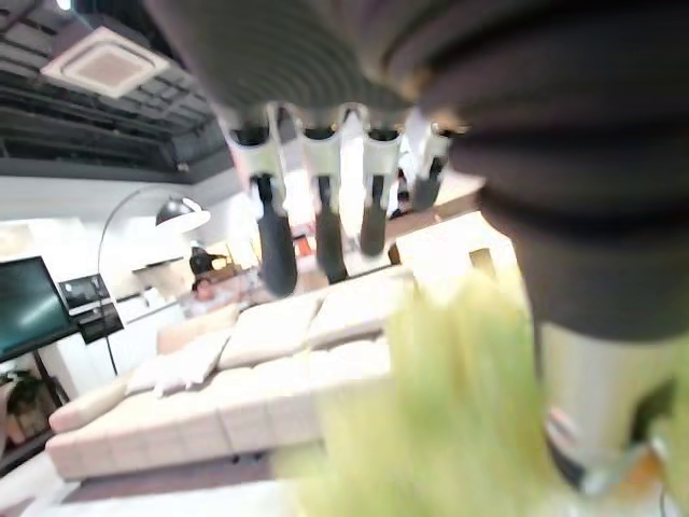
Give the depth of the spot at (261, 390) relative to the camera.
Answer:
About 165.0 cm
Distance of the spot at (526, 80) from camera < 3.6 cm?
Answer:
No
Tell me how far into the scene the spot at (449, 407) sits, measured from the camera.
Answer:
About 9.9 cm
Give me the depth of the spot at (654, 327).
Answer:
About 4.9 cm
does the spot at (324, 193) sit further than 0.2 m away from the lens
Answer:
No
